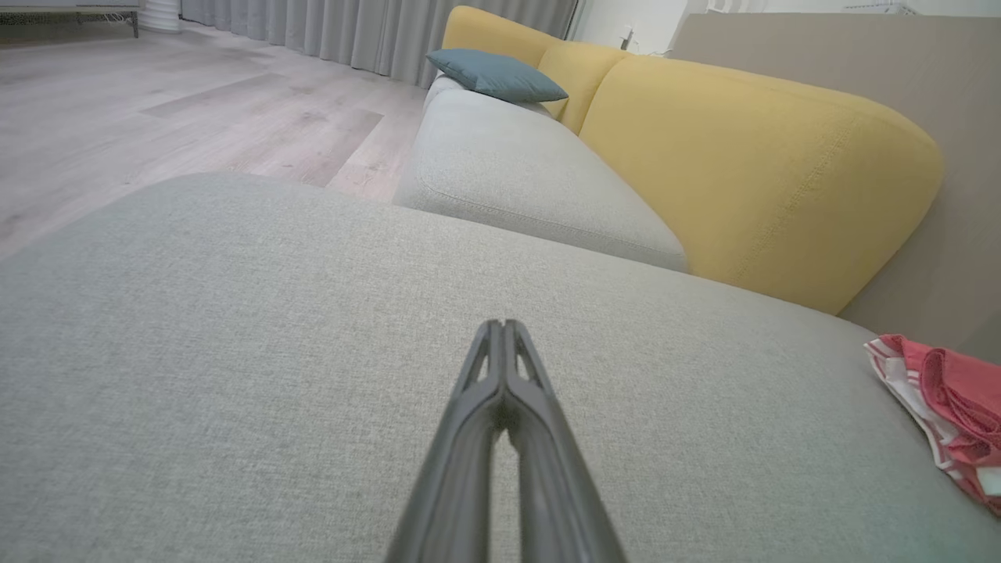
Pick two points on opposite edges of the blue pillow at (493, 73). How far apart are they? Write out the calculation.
Physical size ≈ 64.6 cm
Endpoints: (429, 54), (566, 96)
Size in the image = √((566 − 429)² + (96 − 54)²) = 143 px
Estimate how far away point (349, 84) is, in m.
2.587
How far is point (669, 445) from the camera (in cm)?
24.6
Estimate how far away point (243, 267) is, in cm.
27.1
